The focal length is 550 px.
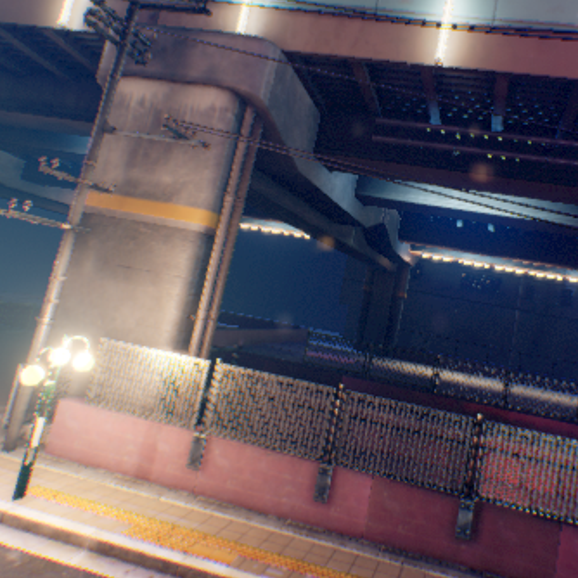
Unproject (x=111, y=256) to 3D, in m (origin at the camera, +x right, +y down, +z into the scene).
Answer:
(-3.81, -0.82, 13.31)

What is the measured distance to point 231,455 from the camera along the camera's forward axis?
34.1 feet

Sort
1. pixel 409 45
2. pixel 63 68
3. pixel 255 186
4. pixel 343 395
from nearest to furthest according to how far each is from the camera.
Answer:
pixel 343 395 < pixel 409 45 < pixel 255 186 < pixel 63 68

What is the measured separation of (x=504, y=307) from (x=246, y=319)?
23.1 m

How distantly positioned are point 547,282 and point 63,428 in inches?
1904

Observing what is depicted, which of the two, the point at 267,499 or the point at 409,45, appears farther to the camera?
the point at 409,45

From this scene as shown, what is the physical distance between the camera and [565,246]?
1125 inches

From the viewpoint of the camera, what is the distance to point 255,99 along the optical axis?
41.6ft

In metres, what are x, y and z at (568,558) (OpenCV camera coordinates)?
(4.30, 4.08, 8.43)

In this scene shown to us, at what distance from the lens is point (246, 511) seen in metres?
10.1

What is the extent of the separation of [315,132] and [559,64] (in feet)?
24.2

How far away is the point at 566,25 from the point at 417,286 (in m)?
42.0

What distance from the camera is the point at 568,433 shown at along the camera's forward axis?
18.0 metres

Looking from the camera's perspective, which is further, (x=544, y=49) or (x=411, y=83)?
(x=411, y=83)

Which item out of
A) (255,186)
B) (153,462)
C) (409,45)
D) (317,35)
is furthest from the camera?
(255,186)

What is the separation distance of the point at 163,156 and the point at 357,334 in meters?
31.4

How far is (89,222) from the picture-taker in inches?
535

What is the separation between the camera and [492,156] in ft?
46.5

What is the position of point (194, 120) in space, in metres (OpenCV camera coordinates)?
(-2.08, -3.89, 12.82)

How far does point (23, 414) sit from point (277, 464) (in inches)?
191

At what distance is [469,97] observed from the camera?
13350 mm

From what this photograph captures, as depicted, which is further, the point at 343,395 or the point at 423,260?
the point at 423,260

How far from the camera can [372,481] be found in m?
9.53
